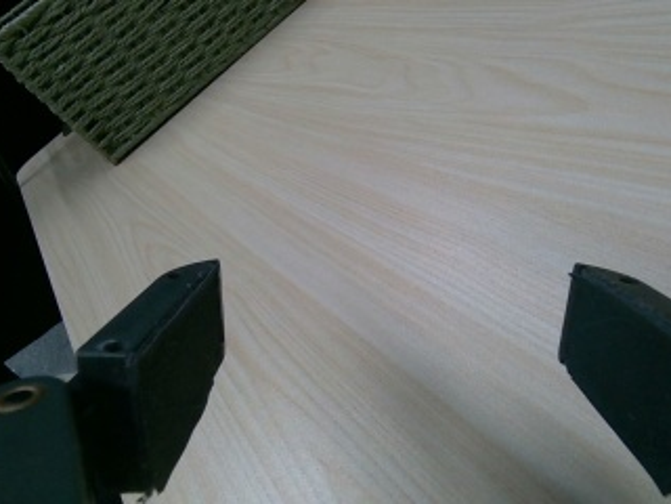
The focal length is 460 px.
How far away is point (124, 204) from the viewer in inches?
13.72

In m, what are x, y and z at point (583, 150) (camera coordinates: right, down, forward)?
(0.095, -0.039, 0.171)

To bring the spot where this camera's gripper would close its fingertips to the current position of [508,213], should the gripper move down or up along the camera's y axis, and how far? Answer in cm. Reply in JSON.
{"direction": "up", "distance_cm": 2.3}

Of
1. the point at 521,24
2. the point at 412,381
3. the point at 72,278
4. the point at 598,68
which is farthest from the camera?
the point at 72,278

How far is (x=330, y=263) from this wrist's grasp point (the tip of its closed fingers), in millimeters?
91

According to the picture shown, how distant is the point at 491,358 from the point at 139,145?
0.375 m

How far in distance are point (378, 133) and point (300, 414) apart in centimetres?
15.2

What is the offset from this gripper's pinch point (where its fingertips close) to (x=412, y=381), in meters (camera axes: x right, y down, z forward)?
(0.014, 0.034, 0.037)

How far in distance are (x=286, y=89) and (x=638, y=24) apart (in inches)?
8.68

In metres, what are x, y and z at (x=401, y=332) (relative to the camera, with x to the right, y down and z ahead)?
(0.024, 0.029, 0.162)

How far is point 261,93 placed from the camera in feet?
1.165

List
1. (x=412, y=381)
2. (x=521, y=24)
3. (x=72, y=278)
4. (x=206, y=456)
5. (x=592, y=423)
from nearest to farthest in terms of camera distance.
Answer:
1. (x=592, y=423)
2. (x=412, y=381)
3. (x=206, y=456)
4. (x=521, y=24)
5. (x=72, y=278)

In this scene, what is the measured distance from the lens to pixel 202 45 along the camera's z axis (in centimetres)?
40.7

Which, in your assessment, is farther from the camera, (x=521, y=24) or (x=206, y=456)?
(x=521, y=24)

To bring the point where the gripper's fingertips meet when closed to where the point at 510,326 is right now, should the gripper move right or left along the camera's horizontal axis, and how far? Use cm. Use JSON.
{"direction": "right", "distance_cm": 4.4}

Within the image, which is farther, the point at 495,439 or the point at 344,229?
the point at 344,229

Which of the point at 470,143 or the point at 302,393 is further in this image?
the point at 470,143

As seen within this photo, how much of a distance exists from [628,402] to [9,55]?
42.8 cm

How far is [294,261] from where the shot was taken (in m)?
0.215

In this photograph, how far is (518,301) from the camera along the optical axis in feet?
0.486

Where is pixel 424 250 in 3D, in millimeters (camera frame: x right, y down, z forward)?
(35, 0, 180)

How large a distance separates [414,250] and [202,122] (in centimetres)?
26.0

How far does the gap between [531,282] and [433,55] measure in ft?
0.561

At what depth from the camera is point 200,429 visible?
0.589 feet

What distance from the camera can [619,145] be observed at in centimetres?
16.5

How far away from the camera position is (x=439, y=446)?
0.133 metres

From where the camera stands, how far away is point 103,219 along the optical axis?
1.149 ft
